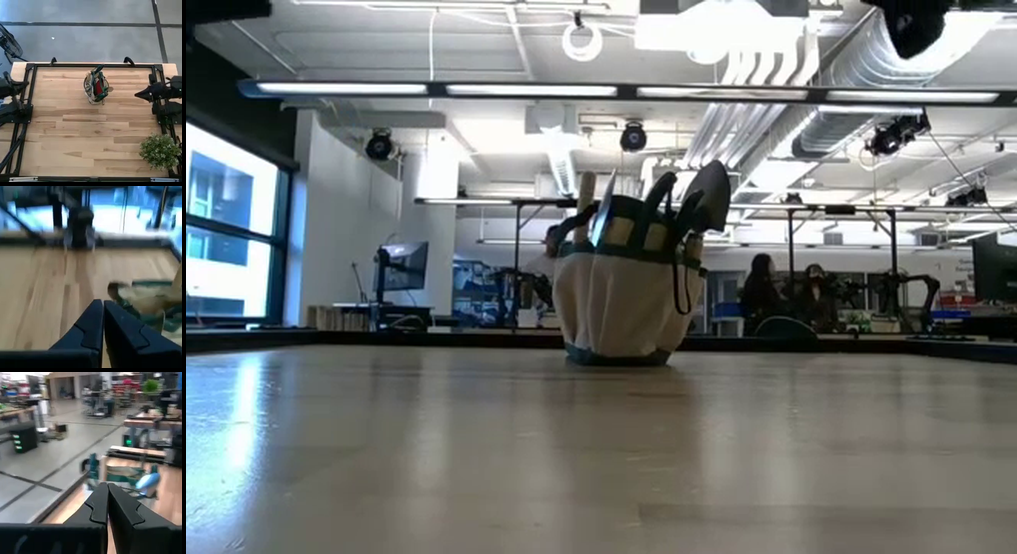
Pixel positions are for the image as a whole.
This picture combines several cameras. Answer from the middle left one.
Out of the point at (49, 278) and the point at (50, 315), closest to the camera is the point at (50, 315).
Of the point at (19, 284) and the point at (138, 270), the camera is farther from the point at (138, 270).
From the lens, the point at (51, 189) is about 84.9 cm away.
